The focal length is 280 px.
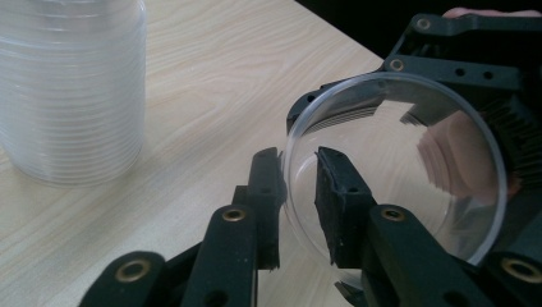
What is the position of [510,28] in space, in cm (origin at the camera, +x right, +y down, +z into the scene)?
(8.8, -4.6, 10.1)

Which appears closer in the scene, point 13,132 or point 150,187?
point 13,132

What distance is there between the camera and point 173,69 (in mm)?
251

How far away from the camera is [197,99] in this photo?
0.24m

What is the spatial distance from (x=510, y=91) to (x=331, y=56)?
302 millimetres

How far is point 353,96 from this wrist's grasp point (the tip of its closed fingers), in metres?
0.04

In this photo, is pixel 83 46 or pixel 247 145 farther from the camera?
pixel 247 145

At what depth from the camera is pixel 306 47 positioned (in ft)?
1.23

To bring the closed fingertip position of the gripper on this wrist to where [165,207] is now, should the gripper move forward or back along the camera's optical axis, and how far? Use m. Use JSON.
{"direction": "forward", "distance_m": 0.057}

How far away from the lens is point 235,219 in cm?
7.0

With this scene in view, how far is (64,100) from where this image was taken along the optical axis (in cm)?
11.6

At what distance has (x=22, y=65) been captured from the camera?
101 mm

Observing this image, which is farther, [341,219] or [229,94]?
[229,94]

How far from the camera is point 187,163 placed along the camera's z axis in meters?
0.20

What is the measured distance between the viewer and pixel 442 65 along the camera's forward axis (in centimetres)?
10.4

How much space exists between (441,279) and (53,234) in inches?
6.70

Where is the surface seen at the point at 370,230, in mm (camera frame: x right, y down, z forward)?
(25, 19, 70)

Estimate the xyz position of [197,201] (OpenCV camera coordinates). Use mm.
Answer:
(-48, 31, 180)

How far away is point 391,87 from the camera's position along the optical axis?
0.10 metres

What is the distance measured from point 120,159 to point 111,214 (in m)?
0.03

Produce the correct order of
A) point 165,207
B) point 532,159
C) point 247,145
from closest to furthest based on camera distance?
point 532,159 < point 165,207 < point 247,145

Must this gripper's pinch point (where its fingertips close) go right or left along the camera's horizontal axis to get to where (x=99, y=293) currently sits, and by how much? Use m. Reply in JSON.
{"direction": "left", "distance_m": 0.040}

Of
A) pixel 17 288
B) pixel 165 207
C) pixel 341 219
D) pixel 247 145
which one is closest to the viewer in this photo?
pixel 341 219

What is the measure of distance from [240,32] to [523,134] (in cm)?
30.1

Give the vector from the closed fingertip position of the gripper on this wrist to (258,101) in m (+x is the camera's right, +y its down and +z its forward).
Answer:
(-0.021, -0.057, 0.152)

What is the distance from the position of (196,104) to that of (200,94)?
0.048ft

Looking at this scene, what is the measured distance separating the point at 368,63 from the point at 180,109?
306 millimetres
